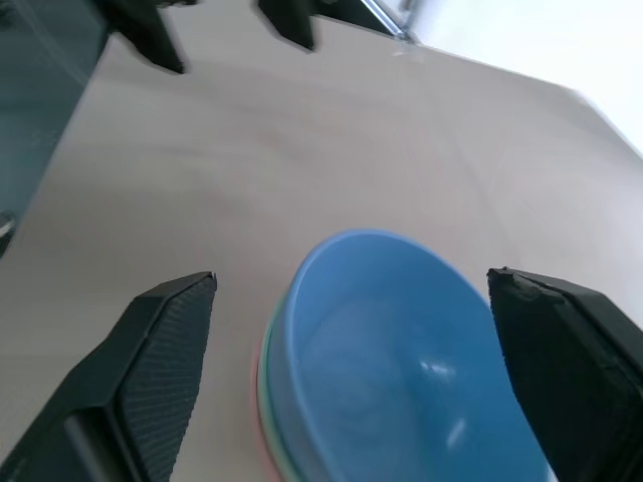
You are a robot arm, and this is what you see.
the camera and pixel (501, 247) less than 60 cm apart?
yep
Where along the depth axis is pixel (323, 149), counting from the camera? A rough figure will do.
38 cm or so.
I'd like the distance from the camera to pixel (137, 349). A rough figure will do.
6 cm or so.
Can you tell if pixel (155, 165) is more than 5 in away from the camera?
yep
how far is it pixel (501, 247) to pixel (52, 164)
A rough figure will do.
About 38 cm.
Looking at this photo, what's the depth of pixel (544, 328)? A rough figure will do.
8 cm from the camera.
